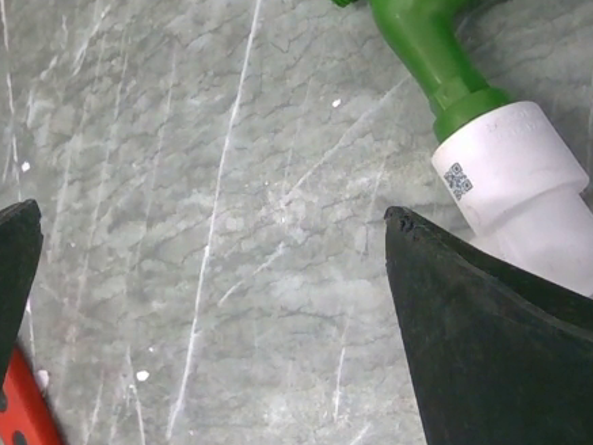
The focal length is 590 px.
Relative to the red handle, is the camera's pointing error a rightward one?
yes

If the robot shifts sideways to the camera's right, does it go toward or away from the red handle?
away from

